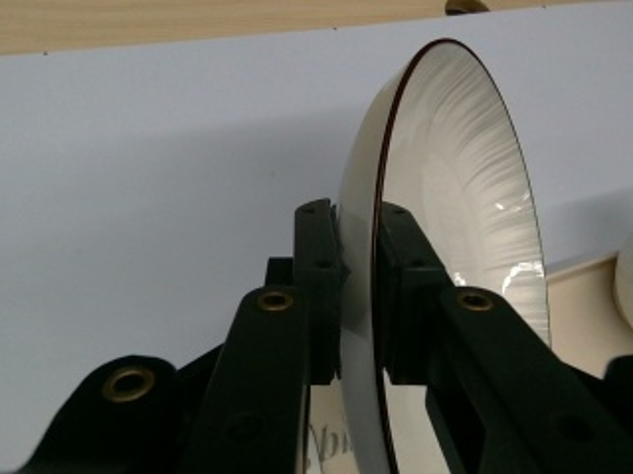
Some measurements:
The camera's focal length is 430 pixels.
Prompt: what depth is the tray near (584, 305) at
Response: About 298 millimetres.

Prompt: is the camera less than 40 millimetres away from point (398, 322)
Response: No.

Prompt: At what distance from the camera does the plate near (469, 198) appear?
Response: Close to 192 millimetres.

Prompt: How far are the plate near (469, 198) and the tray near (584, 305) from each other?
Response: roughly 172 millimetres

